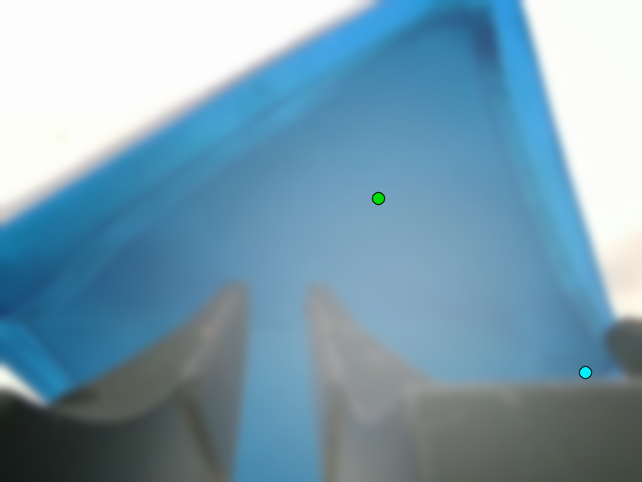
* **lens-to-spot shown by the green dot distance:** 23.6 centimetres
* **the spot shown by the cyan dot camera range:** 31.6 centimetres
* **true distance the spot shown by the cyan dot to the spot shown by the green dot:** 17.6 centimetres
